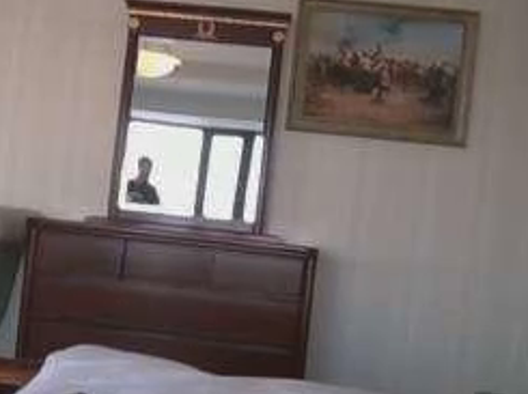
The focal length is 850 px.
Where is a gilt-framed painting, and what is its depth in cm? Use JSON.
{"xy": [384, 69], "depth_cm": 372.0}
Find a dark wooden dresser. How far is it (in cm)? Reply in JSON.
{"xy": [216, 302], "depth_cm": 328.6}
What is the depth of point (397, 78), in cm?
371.8
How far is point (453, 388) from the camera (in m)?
3.682
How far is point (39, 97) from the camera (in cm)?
377.8
